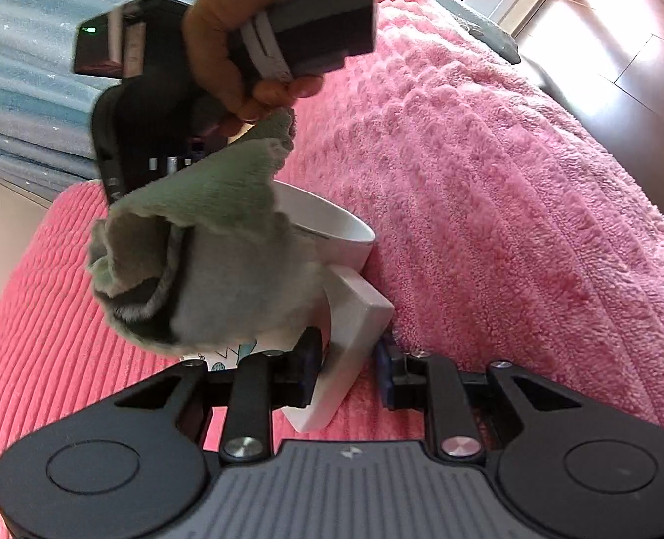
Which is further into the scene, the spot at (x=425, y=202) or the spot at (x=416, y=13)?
The spot at (x=416, y=13)

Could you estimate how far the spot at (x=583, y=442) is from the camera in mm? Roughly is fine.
54 millimeters

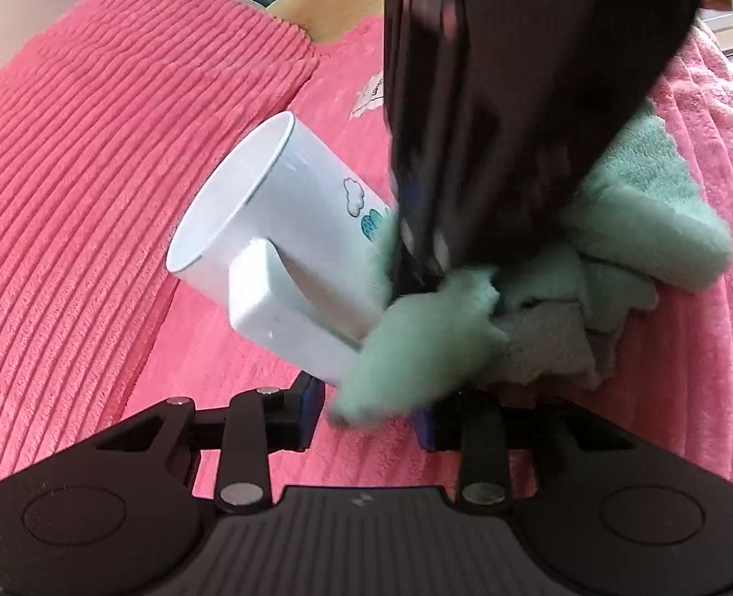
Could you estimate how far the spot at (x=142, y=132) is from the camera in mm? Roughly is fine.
478 millimeters

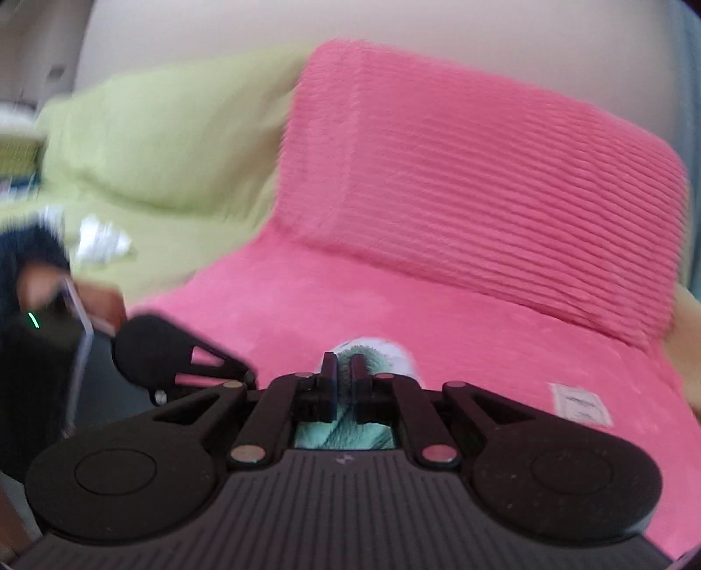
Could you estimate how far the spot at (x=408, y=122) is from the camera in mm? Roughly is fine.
541 millimeters

